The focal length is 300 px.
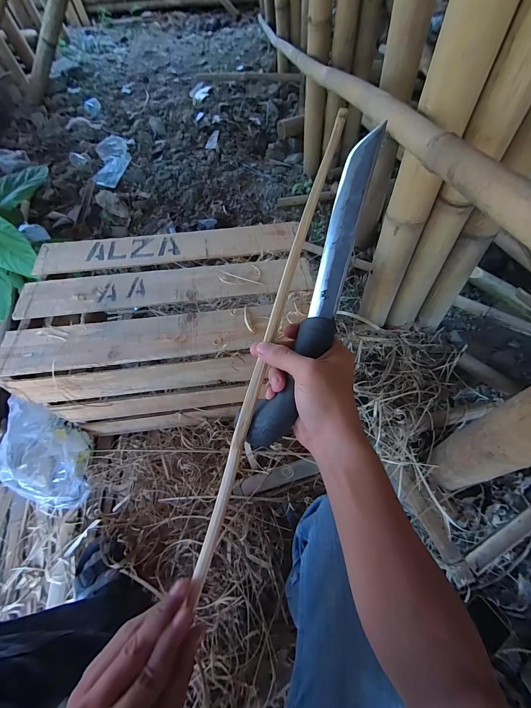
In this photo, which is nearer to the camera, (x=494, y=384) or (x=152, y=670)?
(x=152, y=670)

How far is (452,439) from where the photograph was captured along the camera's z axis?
60.2 cm

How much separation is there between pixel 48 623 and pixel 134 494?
300 mm

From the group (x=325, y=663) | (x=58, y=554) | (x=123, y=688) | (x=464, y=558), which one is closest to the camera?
(x=123, y=688)

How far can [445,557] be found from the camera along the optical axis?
0.56 m

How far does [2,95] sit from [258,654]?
3.04 metres

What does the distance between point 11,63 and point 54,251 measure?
2.12 metres

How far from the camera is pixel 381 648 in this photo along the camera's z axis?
9.98 inches

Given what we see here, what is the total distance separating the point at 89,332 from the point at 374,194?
1.00 meters

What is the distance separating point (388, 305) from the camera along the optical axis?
0.85 metres

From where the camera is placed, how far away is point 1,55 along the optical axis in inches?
67.65

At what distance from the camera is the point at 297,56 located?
3.650 ft

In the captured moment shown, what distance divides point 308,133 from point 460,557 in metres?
1.55

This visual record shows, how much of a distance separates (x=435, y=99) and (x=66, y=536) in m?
1.10

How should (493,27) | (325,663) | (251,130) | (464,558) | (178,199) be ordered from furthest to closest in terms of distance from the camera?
(251,130) > (178,199) > (464,558) > (493,27) > (325,663)

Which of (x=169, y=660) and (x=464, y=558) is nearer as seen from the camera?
(x=169, y=660)

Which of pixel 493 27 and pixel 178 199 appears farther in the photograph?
pixel 178 199

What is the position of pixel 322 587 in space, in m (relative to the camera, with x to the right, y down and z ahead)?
(0.060, 0.244, 0.308)

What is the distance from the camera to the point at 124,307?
57.9 cm

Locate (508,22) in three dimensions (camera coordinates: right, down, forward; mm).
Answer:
(327, -444, 400)

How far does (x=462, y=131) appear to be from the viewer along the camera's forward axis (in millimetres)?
501

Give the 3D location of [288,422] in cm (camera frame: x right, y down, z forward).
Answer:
(2.2, 6.5, 28.1)

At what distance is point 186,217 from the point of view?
4.359 ft
